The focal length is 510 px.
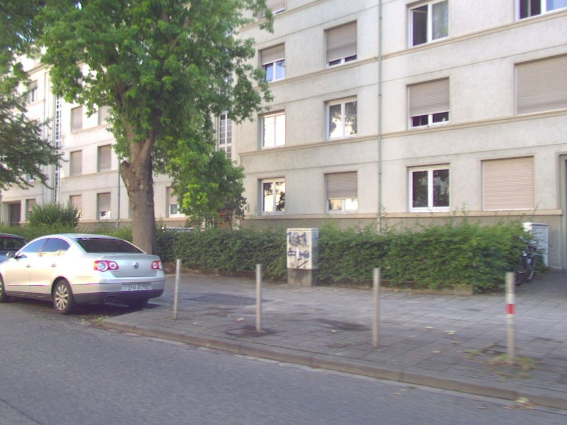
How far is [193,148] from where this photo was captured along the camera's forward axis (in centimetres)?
1486

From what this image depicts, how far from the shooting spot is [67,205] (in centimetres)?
3447

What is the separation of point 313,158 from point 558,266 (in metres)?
9.91

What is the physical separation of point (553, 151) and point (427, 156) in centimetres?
400

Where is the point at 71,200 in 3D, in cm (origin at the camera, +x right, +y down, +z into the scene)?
(-1489, -83, 3455)

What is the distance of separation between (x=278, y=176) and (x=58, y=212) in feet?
47.3

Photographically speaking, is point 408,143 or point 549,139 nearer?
point 549,139

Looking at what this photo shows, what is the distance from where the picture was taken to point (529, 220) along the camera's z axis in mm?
16492

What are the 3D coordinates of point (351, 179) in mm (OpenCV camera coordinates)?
(2750, -1326, 20722)

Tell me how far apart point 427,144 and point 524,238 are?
718 cm

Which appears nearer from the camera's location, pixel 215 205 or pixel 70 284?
pixel 70 284

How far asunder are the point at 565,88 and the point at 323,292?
34.9 ft

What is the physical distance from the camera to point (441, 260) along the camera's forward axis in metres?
10.6

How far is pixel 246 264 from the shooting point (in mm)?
14072

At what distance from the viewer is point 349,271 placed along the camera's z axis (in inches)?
476

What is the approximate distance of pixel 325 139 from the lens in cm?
2155

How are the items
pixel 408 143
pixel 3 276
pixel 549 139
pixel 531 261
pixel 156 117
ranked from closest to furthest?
1. pixel 3 276
2. pixel 531 261
3. pixel 156 117
4. pixel 549 139
5. pixel 408 143

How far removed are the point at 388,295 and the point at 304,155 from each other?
475 inches

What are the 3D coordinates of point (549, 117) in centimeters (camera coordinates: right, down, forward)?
(823, -287, 1624)

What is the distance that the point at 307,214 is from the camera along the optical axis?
71.5ft

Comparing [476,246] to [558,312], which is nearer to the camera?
[558,312]

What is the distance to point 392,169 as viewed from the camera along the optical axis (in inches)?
767

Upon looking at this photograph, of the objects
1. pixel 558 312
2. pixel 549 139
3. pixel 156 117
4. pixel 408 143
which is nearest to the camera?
pixel 558 312
